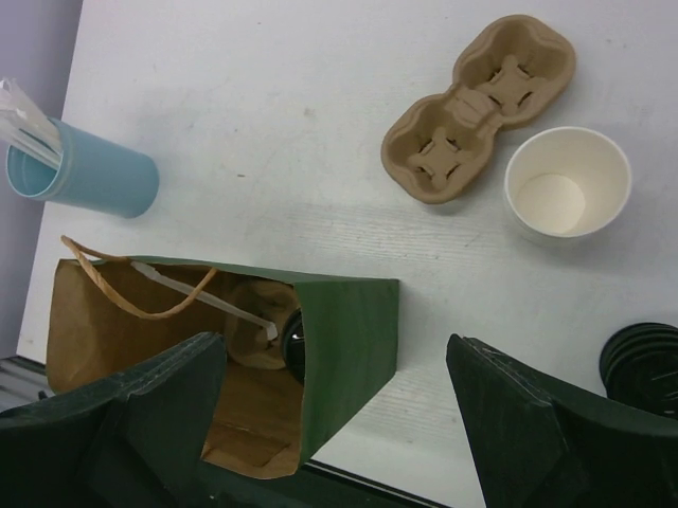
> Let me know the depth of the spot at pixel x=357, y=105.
Around 21.2 inches.
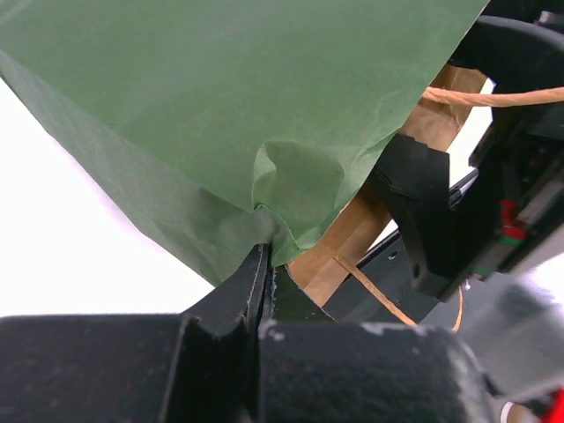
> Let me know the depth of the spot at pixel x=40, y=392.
Around 1.1 inches.
